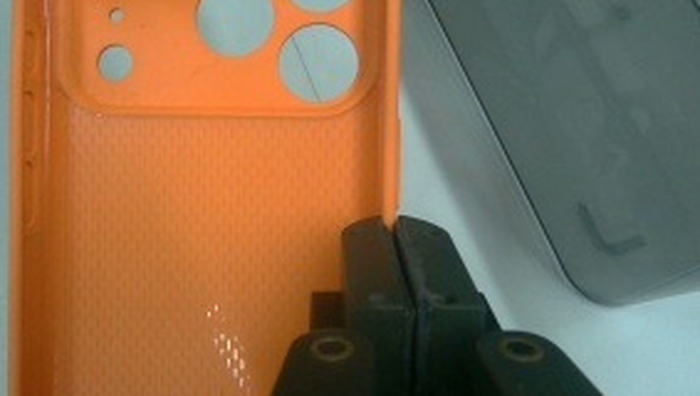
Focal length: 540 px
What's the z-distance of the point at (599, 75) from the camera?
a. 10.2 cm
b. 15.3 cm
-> b.
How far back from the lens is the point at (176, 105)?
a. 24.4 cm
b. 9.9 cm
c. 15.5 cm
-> b.
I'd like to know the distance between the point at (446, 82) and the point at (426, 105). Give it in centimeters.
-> 1.4 cm
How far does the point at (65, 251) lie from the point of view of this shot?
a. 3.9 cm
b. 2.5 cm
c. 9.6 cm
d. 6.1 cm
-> c.
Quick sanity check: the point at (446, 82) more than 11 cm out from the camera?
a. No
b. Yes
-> b.
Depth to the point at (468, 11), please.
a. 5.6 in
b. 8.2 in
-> b.
